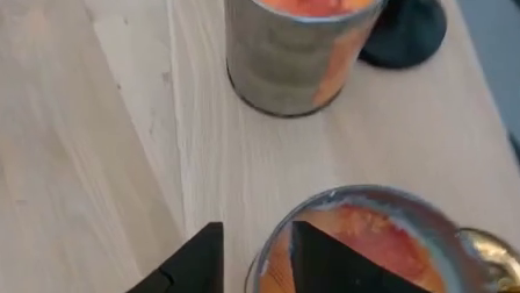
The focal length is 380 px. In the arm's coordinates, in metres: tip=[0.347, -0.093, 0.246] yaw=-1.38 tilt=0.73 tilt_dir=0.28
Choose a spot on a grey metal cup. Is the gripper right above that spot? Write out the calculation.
Grey metal cup: at (281, 45)
Where the gripper would land: (252, 271)
Gap right in the image ≈ 0.015 m
Gap up in the image ≈ 0.089 m
Image right, in the arm's axes = (cos(yaw), sin(yaw)) = (cos(-1.38), sin(-1.38)) = (0.190, -0.982)
Image up, in the arm's axes = (-sin(yaw), cos(yaw)) = (0.982, 0.190)
Move = gap right · image right + gap up · image up = 0.015 · (0.190, -0.982) + 0.089 · (0.982, 0.190) = (0.090, 0.002) m
New position = tip + move = (0.347, -0.093) + (0.090, 0.002) = (0.437, -0.091) m
Distance to move = √(0.090² + 0.002²) = 0.090 m
Lined up (within 0.02 m)? 0.090 ≥ 0.02, so no
